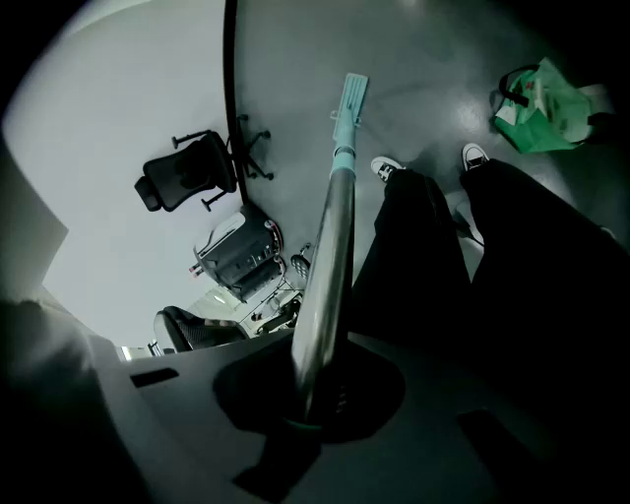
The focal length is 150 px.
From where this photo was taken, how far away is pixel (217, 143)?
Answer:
approx. 825 millimeters
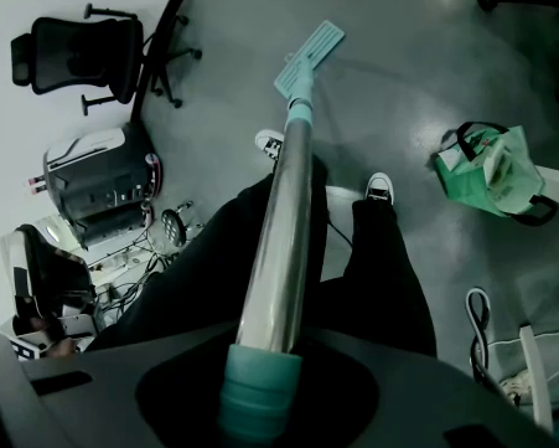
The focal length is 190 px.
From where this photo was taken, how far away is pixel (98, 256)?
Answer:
approx. 2063 millimeters
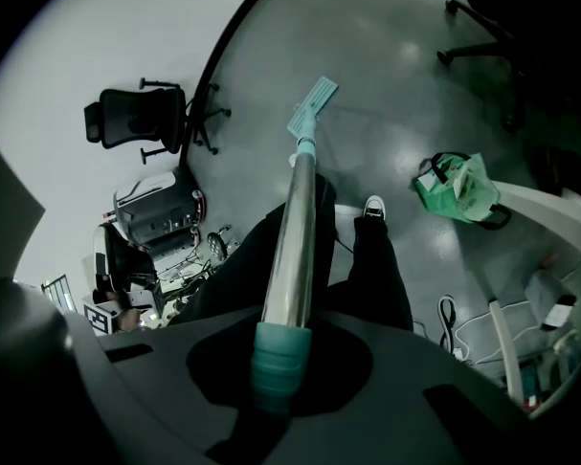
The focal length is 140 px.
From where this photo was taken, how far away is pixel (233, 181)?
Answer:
approx. 1264 millimeters
